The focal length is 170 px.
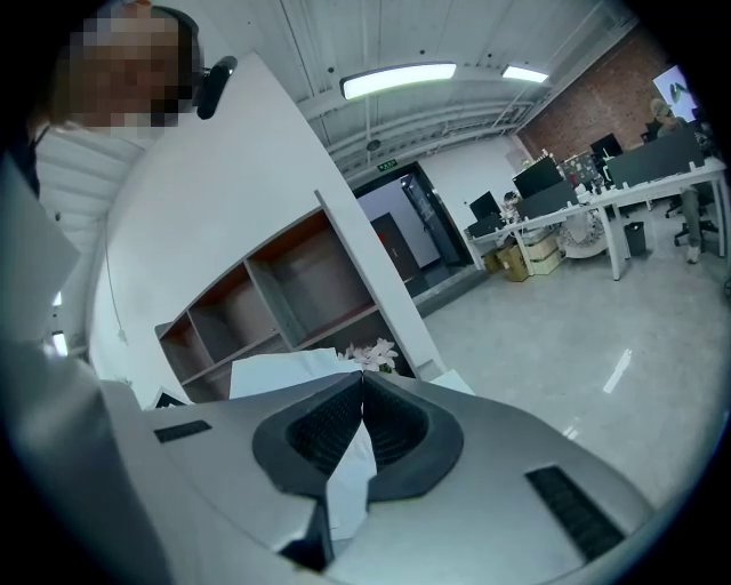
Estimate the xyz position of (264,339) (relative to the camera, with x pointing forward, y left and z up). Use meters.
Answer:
(0.421, 0.273, -0.135)

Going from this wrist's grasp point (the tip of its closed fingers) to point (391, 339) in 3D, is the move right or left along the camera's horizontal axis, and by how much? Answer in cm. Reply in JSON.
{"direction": "right", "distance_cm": 8.8}

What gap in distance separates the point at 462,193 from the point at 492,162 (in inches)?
48.98

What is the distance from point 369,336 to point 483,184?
403.4cm

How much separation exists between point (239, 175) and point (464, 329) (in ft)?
7.718

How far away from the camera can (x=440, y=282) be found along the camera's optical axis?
3127mm

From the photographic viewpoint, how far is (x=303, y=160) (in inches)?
20.01

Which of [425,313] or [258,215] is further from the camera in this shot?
[425,313]

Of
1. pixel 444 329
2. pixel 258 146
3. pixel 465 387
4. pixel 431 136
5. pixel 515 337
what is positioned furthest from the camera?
pixel 431 136

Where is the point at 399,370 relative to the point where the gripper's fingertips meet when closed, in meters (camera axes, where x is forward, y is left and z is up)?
(0.374, -0.108, -0.186)

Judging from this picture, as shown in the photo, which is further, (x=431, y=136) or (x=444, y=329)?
(x=431, y=136)

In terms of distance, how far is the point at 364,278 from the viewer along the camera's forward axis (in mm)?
403

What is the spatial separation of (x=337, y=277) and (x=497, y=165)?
4.567 m

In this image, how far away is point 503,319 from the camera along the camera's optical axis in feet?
5.212

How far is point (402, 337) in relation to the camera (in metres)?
0.537

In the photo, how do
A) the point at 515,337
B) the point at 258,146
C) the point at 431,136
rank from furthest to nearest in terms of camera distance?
the point at 431,136, the point at 515,337, the point at 258,146

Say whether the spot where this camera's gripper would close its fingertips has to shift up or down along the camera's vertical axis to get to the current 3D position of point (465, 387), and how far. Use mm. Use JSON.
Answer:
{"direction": "down", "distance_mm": 149}

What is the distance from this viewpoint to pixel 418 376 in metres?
0.423

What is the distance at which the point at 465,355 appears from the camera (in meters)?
1.484

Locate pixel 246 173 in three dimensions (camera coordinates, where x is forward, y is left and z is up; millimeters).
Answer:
(509, 455, 448)

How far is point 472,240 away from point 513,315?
181.4cm

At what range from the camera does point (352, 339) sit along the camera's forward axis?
0.539 meters

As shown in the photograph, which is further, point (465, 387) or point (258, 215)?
point (258, 215)

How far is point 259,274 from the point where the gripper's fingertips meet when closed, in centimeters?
44.5

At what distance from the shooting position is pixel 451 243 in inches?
123.62

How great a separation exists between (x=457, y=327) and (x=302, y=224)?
2.171 metres

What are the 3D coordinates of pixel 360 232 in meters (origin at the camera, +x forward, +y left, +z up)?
(0.522, 0.015, 0.179)
